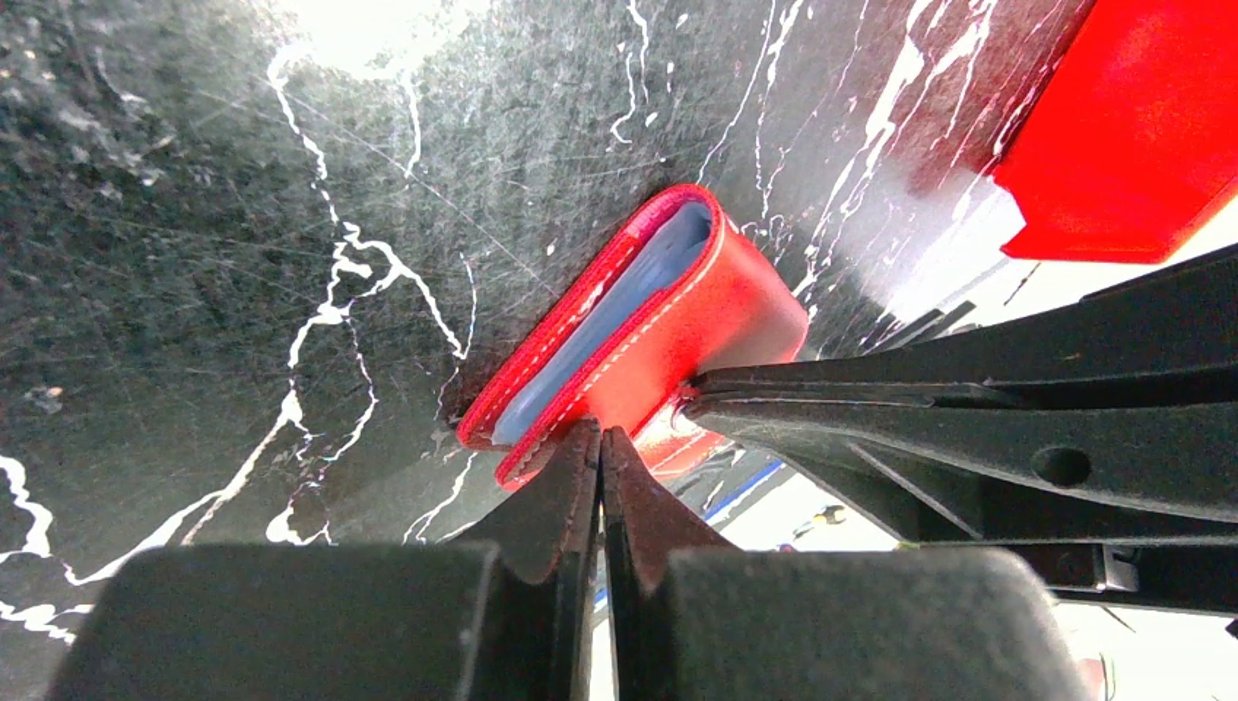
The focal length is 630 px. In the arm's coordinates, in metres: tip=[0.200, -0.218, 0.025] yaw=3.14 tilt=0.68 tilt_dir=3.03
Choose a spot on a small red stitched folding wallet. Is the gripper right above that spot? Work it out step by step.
Small red stitched folding wallet: pixel (676, 307)
Where the gripper would land: (559, 389)
Error right in the image ≈ 0.020 m
Error up in the image ≈ 0.032 m
Image right, in the arm's axes = (cos(yaw), sin(yaw)) = (cos(3.14), sin(3.14)) = (-1.000, 0.002)
Image up, in the arm's axes = (-sin(yaw), cos(yaw)) = (-0.002, -1.000)
Move = error right · image right + error up · image up = 0.020 · (-1.000, 0.002) + 0.032 · (-0.002, -1.000) = (-0.020, -0.032) m
Target = tip + move = (0.200, -0.218) + (-0.020, -0.032) = (0.180, -0.250) m
Distance to move = √((-0.020)² + (-0.032)²) = 0.038 m
Lined up (within 0.02 m)? 0.038 ≥ 0.02, so no
